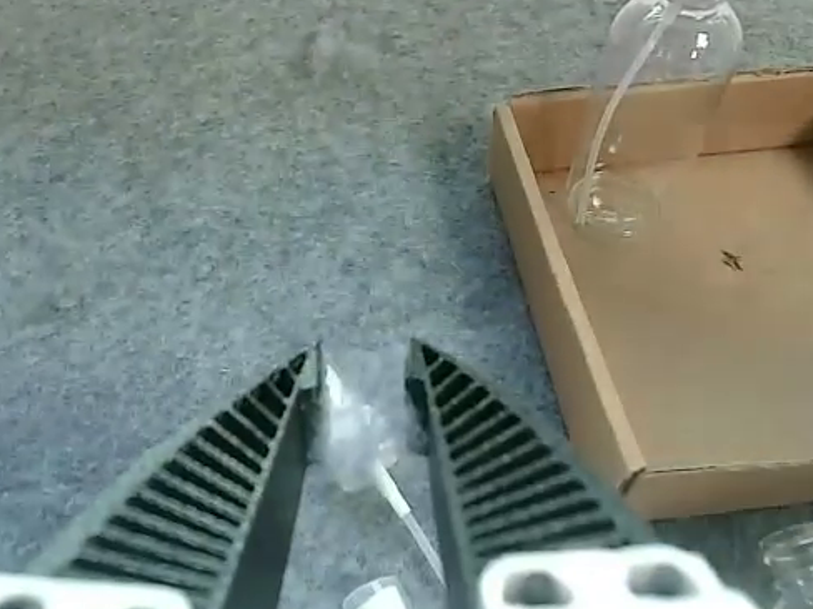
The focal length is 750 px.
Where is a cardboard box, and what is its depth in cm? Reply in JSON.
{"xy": [723, 292], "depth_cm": 28.2}
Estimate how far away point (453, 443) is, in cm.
10.8
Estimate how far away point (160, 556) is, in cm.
8.7
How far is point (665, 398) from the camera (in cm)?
25.6
